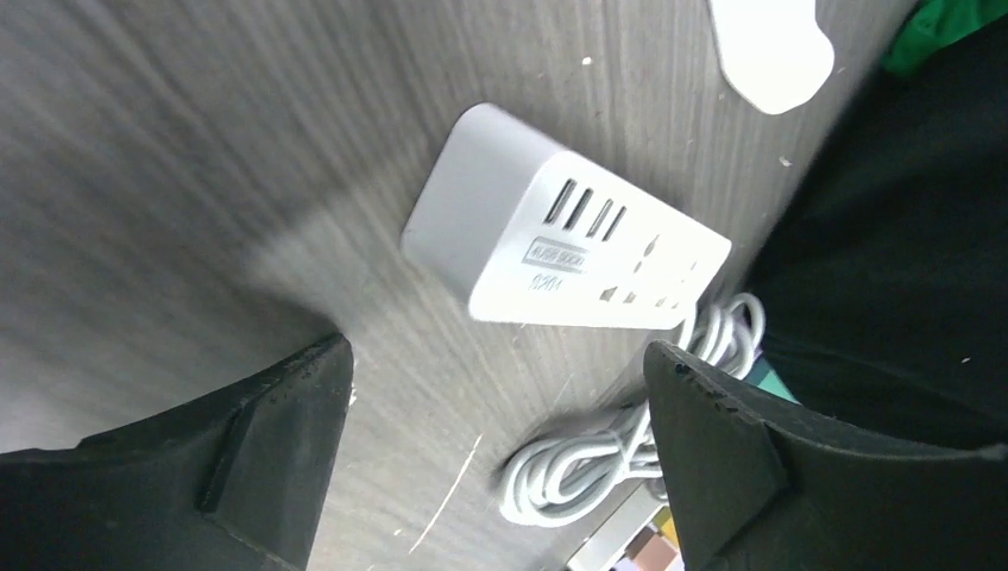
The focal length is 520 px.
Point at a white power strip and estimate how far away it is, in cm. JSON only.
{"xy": [550, 244], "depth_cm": 13.6}
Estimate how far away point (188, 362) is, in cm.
12.0
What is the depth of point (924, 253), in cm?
28.6
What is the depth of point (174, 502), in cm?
7.0
